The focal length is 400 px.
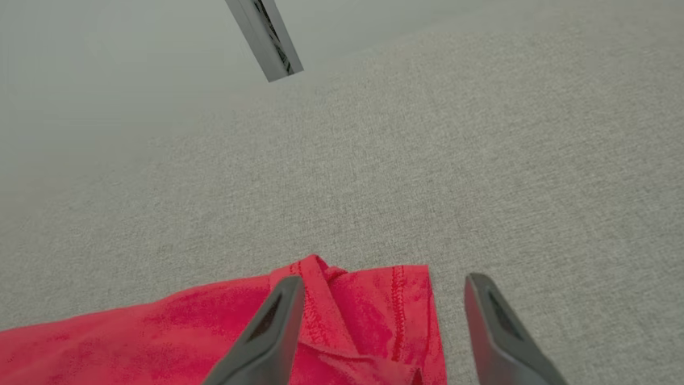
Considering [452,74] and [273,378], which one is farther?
[452,74]

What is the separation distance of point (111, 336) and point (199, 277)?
0.181ft

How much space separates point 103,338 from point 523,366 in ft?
0.624

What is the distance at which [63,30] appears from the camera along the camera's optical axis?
660 mm

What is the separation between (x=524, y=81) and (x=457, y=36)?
11.4 cm

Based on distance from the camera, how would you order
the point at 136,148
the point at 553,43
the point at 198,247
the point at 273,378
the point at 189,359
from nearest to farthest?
1. the point at 273,378
2. the point at 189,359
3. the point at 198,247
4. the point at 553,43
5. the point at 136,148

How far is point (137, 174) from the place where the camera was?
1.167ft

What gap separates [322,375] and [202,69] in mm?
669

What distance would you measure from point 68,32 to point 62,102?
0.123m

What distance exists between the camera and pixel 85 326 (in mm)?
216

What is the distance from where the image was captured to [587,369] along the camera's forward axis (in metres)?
0.133

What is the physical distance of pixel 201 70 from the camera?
71.2cm

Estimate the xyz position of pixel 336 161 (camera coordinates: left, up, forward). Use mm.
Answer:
(3, 19, 270)

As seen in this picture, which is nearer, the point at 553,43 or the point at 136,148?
the point at 553,43

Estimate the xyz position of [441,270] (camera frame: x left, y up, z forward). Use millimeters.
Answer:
(-47, -37, 182)

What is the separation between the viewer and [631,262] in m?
0.157

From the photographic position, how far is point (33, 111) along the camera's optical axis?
0.734 meters

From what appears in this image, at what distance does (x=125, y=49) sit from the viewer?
0.683 m

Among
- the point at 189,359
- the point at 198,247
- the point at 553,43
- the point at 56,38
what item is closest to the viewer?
the point at 189,359

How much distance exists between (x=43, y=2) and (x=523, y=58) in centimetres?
67.4

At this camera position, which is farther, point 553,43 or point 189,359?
point 553,43

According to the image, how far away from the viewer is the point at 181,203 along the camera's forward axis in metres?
0.294

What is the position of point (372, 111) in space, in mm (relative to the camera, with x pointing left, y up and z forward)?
(-23, 58, 304)
